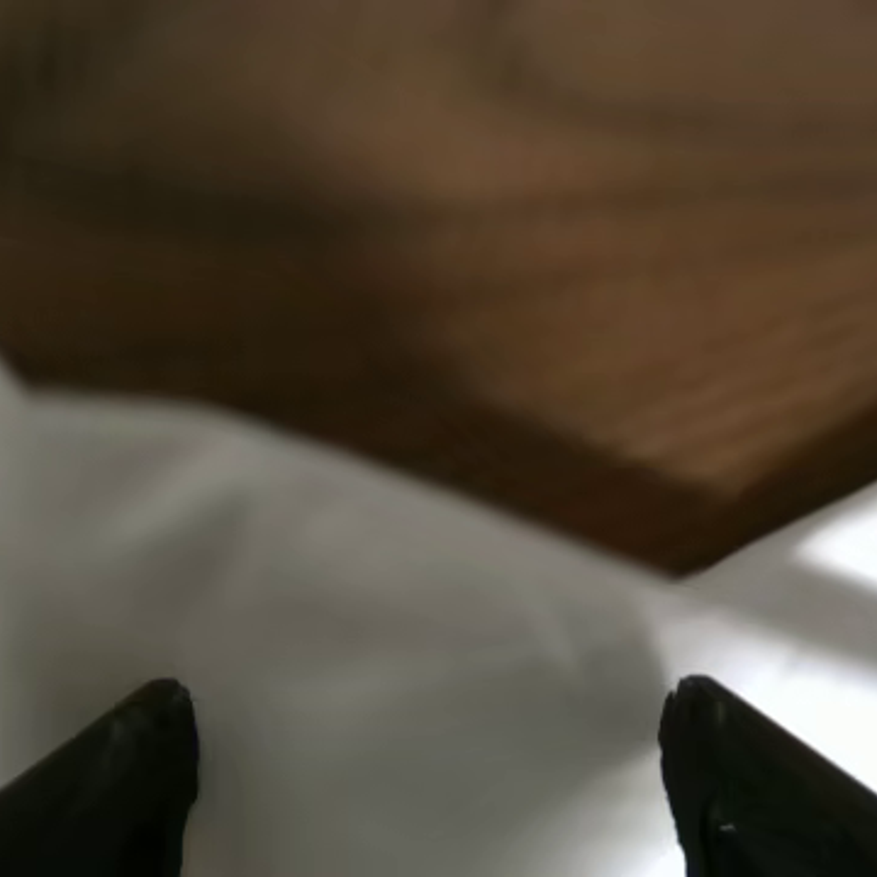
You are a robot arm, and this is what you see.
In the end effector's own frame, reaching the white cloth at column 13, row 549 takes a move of 0.064 m to the left, 0.003 m up and 0.031 m forward.
